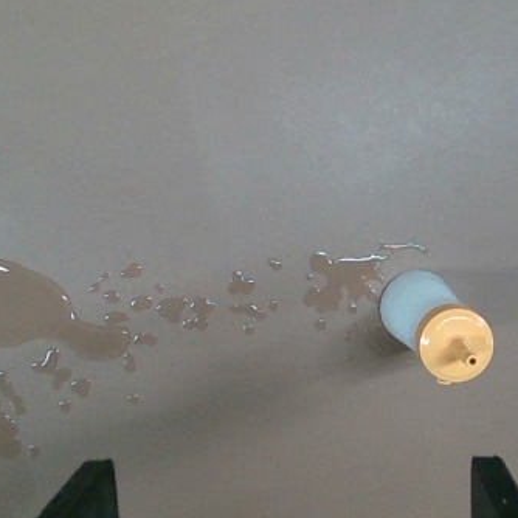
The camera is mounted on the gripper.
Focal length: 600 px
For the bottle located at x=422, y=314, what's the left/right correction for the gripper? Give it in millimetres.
right by 78
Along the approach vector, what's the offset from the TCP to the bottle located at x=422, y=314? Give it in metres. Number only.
0.283
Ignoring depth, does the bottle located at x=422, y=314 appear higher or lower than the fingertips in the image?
higher
